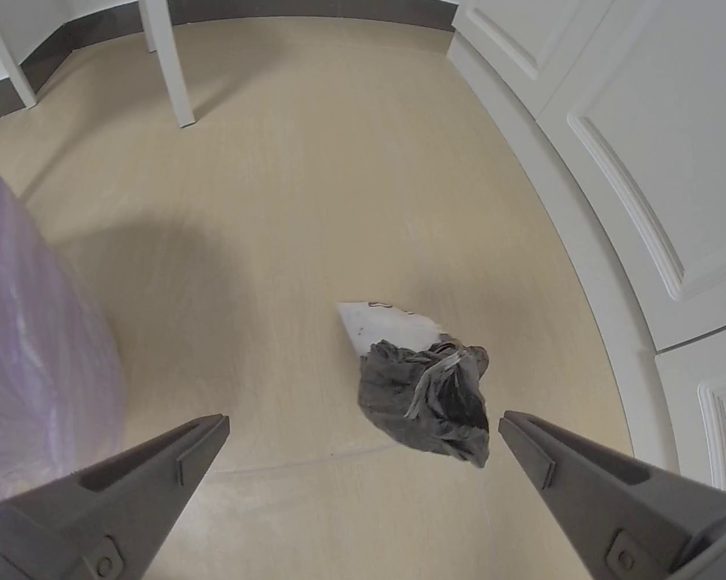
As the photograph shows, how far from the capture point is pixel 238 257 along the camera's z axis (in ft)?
1.09

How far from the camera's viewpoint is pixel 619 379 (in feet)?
1.13

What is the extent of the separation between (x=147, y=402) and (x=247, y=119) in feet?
1.41

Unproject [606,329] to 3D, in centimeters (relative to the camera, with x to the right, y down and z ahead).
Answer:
(35.5, 6.3, 36.1)

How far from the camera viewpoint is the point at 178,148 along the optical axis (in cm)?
37.9

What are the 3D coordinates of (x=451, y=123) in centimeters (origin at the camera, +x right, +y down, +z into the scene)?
(17.0, -31.6, 50.4)

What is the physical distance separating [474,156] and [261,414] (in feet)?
1.65

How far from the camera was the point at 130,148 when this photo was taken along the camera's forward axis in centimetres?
36.6

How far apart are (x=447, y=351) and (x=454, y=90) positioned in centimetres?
63.4

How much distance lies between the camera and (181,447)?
6.8cm

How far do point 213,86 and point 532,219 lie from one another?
2.030ft

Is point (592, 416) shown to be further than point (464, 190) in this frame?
No

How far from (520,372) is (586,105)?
1.244 feet

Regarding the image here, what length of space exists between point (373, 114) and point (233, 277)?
1.220 feet

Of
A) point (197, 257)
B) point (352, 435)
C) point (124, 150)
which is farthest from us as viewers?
point (124, 150)

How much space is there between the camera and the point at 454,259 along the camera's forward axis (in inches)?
14.96

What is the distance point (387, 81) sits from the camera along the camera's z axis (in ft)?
1.74

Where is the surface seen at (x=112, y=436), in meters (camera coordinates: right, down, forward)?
(-0.254, 0.154, 0.231)

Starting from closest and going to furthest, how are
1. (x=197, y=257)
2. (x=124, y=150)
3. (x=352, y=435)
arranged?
(x=352, y=435)
(x=197, y=257)
(x=124, y=150)

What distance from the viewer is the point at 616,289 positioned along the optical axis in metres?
0.34

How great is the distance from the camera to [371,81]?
0.52 m

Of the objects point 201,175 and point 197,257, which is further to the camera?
point 201,175

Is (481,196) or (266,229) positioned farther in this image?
(481,196)
